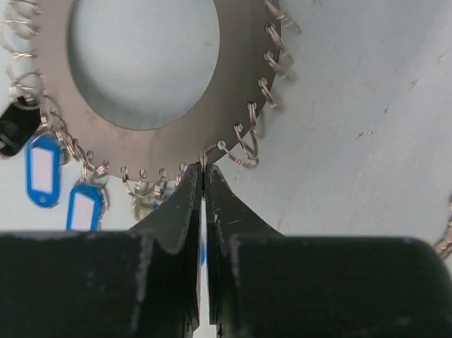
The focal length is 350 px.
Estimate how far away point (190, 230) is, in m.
0.08
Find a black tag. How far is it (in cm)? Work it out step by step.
Location: (17, 126)
Endpoints: (1, 117), (29, 138)
Size in the image = sqrt((29 - 1)**2 + (138 - 117)**2) = 35 px
Actual size ~ 2.2 cm
Depth = focal length * actual size / size in the image = 350 * 2.2 / 35 = 22.0 cm
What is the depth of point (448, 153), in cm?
16.1
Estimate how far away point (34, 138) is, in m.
0.21
